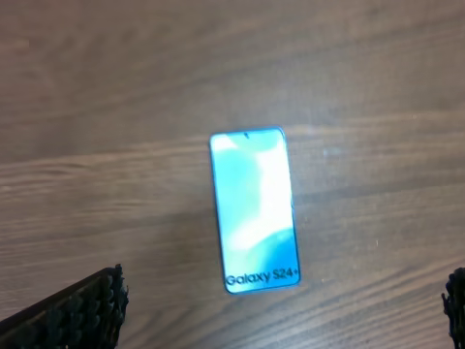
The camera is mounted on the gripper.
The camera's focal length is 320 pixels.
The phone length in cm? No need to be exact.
Around 16 centimetres.

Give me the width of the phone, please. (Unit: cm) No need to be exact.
Around 8 centimetres.

